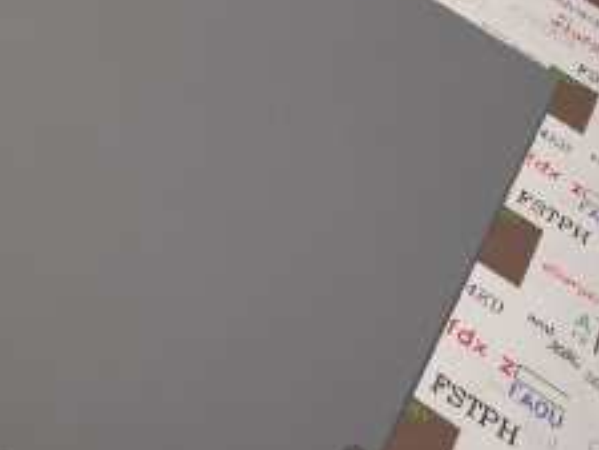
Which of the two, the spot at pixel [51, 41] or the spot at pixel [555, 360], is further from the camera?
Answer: the spot at pixel [555, 360]
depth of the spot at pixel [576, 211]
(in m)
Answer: 1.238 meters
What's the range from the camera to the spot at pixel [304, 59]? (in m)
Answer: 0.270 meters
